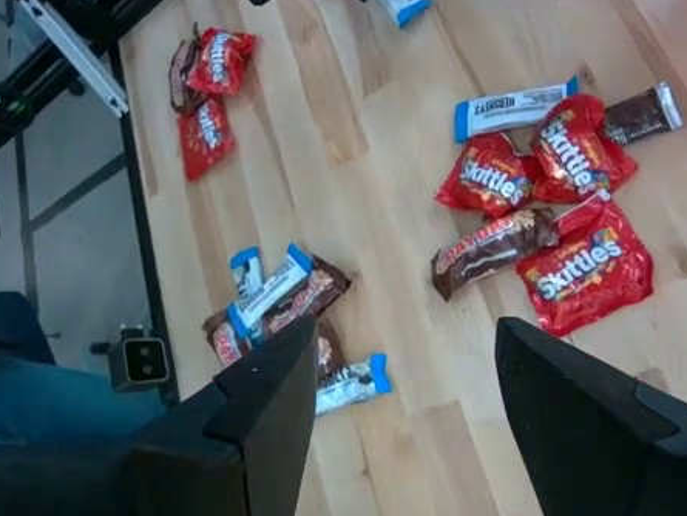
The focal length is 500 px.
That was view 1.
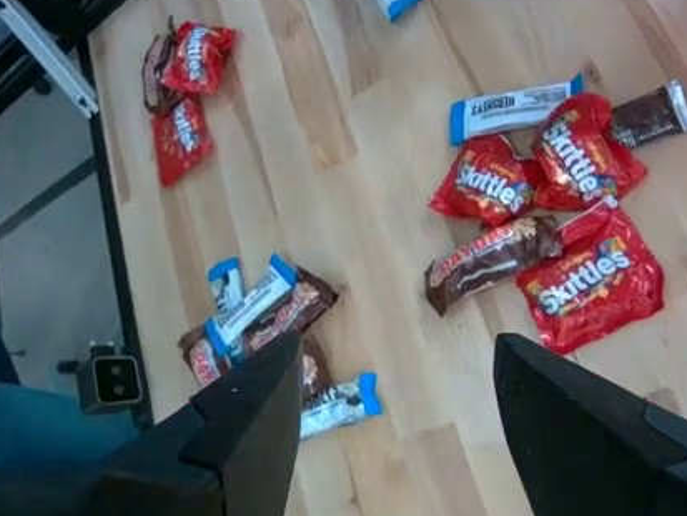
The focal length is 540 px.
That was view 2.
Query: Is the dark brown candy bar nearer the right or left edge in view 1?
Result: right
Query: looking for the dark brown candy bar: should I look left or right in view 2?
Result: right
